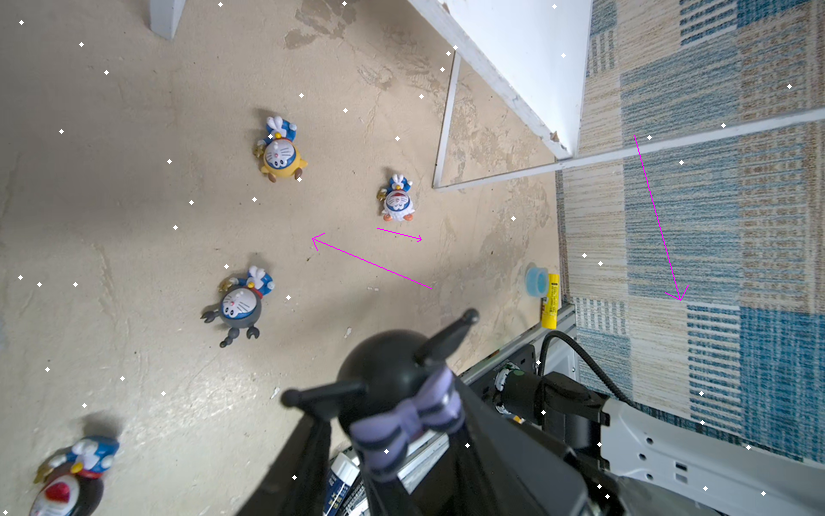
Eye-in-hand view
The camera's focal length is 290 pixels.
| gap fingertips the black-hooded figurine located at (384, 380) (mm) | 22 |
